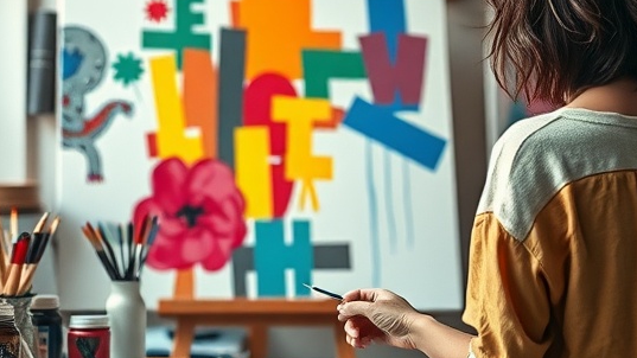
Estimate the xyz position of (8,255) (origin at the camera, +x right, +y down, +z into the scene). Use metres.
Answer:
(-0.56, 0.14, 2.43)

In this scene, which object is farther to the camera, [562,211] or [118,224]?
[118,224]

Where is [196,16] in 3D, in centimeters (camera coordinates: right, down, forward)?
(-35, -47, 383)

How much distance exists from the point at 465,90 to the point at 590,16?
8.63 ft

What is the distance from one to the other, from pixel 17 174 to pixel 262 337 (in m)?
1.01

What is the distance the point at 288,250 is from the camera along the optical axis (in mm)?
3682

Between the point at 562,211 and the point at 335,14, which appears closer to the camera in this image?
the point at 562,211

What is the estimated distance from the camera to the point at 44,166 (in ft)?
13.4

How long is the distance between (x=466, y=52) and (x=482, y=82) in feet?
0.36

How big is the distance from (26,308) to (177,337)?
1050mm

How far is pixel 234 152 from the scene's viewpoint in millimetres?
3742

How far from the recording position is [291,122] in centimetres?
376

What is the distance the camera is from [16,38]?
3990 mm

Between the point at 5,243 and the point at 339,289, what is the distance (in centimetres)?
146

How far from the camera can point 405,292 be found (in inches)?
145

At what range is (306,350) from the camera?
4.21 m

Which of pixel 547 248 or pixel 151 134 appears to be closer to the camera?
pixel 547 248

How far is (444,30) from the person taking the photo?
3.84 metres

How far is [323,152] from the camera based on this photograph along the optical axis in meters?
3.75

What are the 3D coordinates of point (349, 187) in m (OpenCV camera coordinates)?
(0.09, 0.02, 3.73)

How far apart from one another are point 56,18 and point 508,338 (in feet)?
8.92
